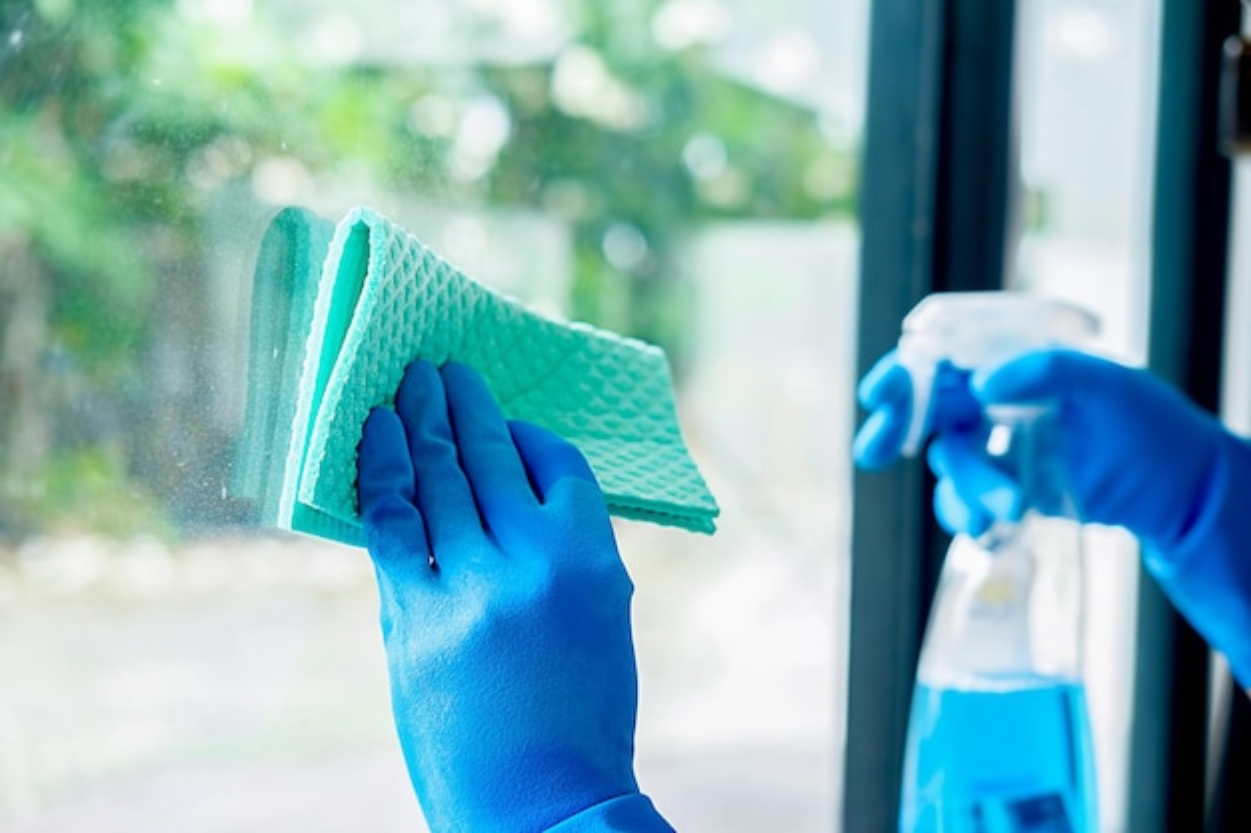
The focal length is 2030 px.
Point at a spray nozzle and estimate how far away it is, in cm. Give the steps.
Position in the image: (980, 338)
Opposite edges: (906, 368), (1078, 306)
Apparent size = sqrt((1078 - 906)^2 + (368 - 306)^2) = 183 px
Physical size: about 8.5 cm
Distance = focal length * physical size / apparent size = 2030 * 8.5 / 183 = 94.3 cm
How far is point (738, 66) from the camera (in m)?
1.244
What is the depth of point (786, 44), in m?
1.237
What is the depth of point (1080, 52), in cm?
129.1
